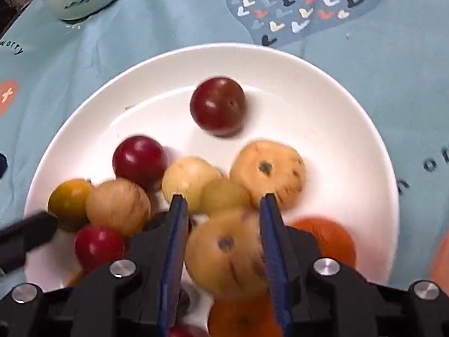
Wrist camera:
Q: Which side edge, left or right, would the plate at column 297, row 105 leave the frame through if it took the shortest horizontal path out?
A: right
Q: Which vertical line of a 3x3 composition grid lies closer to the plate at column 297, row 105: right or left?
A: right
